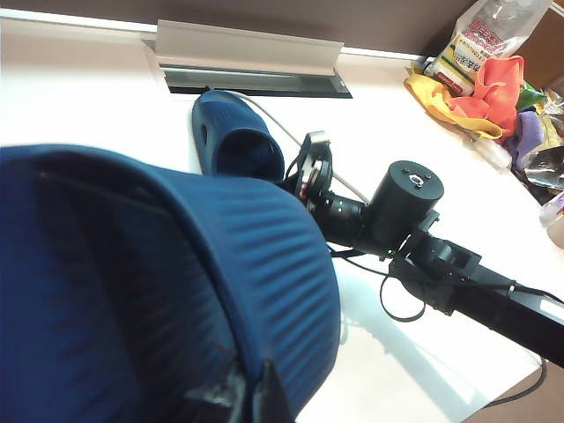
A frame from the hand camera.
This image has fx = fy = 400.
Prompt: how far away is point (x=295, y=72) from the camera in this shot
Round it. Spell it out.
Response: Thirty-one inches.

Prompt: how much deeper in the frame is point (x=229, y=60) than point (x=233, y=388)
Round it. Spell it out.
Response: Twenty-five inches.

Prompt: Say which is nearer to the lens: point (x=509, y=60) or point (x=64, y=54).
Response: Point (x=64, y=54).

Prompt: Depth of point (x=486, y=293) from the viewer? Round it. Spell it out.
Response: Fifteen inches.

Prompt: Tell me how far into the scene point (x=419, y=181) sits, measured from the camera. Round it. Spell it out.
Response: Sixteen inches.

